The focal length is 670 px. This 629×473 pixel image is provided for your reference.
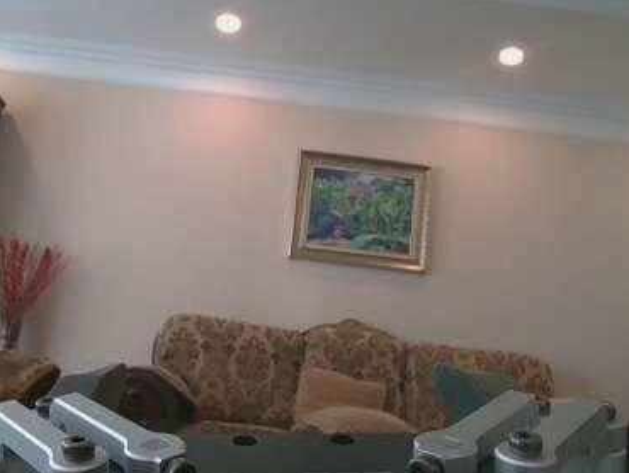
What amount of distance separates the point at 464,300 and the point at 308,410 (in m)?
1.205

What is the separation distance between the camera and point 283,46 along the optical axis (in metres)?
3.771

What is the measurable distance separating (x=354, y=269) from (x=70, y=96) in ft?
6.421

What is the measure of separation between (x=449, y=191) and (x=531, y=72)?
796mm

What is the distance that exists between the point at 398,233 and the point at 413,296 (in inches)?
14.46

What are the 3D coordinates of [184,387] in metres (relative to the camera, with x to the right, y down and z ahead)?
(-0.577, 0.666, 2.936)

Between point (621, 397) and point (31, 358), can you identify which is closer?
point (31, 358)

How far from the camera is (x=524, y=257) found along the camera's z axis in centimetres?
400.0

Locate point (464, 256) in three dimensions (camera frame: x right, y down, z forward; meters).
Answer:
(0.853, 0.111, 3.956)

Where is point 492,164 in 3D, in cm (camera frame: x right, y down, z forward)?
(104.5, -43.1, 409.9)

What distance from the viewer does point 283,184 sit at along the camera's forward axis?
3906 millimetres

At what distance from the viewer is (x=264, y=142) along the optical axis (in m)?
3.944

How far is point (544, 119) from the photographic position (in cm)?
420.0

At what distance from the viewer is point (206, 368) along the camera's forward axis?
3319mm

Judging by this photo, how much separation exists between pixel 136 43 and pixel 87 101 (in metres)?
0.451

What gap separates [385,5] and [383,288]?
152.4cm

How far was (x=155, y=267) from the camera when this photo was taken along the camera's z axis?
3.702 meters

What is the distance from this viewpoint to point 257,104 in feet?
13.085

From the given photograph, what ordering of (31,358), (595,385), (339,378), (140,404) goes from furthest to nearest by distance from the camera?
(595,385) → (339,378) → (140,404) → (31,358)

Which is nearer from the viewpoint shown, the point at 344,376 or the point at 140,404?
the point at 140,404

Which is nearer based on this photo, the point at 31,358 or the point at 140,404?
the point at 31,358

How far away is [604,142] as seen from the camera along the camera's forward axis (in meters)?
4.228

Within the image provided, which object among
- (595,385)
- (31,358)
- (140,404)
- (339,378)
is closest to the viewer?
(31,358)
